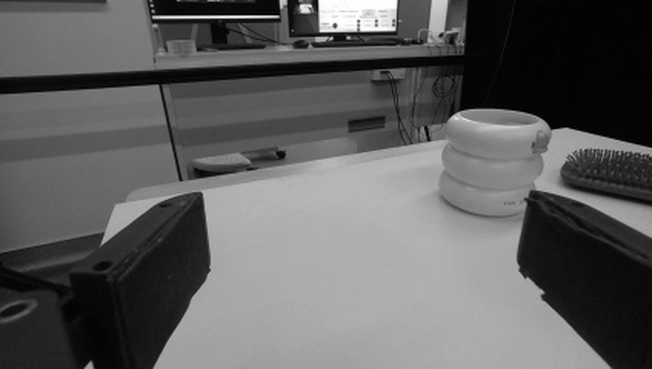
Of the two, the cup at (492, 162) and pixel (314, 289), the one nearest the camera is pixel (314, 289).
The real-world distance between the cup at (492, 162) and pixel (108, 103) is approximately 132 cm.
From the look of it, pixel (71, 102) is 116 cm from the camera.
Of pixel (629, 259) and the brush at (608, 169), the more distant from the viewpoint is the brush at (608, 169).
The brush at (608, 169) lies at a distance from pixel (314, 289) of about 39 cm.
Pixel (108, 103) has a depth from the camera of 120 cm.
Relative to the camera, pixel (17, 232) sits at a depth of 125 cm.
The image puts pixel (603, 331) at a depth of 7 cm.
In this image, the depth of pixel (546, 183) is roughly 44 cm.
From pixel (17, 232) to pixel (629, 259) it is 172 cm.
